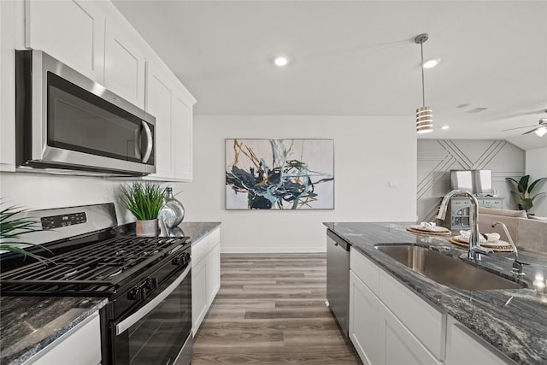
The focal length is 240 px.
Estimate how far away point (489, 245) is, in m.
1.420
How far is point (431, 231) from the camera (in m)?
1.994
